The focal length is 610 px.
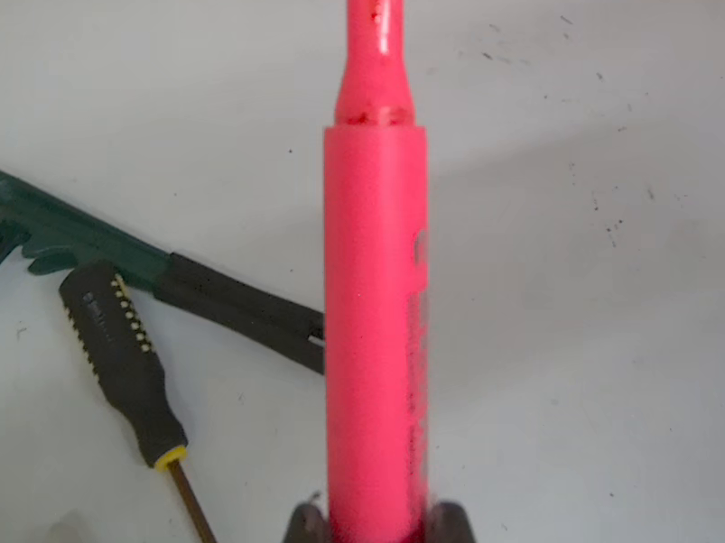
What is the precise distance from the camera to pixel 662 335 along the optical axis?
0.340 m

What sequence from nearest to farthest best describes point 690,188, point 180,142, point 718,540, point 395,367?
point 395,367 < point 718,540 < point 180,142 < point 690,188

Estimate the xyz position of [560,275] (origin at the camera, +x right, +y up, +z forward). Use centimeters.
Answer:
(11.5, 0.0, 35.1)

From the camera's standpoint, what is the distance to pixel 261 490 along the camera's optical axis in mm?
270

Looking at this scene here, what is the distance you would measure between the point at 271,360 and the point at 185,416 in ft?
0.145

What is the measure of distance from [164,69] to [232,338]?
7.59 inches

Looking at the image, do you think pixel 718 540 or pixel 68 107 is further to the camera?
pixel 68 107

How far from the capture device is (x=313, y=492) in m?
0.272

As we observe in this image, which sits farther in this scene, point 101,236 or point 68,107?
point 68,107

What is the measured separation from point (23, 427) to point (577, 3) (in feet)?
1.627

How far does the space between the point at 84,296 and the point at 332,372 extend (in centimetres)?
22.1

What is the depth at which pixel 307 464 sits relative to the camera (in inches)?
10.94

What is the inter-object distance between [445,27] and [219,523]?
14.22 inches

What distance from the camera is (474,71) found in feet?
1.430

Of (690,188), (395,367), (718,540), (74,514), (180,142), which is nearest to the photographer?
(395,367)

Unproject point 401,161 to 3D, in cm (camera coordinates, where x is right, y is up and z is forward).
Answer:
(0.5, 1.4, 7.8)

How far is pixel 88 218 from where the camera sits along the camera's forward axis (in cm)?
30.4

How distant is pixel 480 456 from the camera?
0.291 m

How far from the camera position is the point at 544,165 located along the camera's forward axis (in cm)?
39.6

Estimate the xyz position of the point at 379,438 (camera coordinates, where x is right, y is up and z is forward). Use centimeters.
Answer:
(0.2, -2.0, 8.4)

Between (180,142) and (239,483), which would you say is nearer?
(239,483)

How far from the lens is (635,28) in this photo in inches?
19.59

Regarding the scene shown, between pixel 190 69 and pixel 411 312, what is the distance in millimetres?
361
